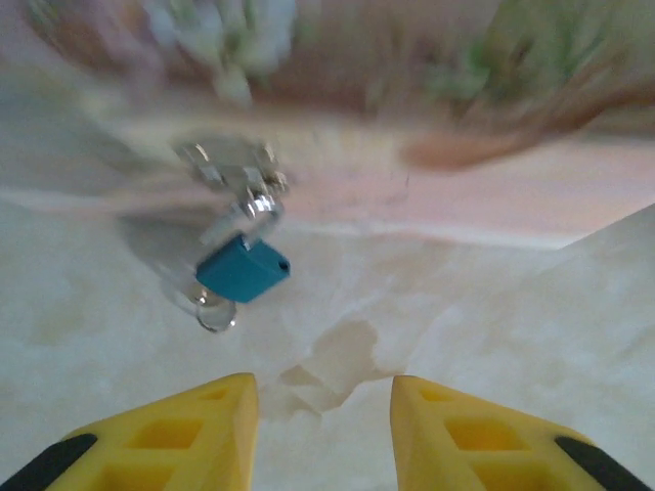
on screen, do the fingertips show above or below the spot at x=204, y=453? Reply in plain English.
In the photo, the fingertips are above the spot at x=204, y=453.
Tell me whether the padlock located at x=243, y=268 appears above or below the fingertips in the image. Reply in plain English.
The padlock located at x=243, y=268 appears above the fingertips in the image.
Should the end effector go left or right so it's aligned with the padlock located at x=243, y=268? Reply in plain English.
I'm going with left.
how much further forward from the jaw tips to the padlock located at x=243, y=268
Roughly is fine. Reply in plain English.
Estimated 2 inches.
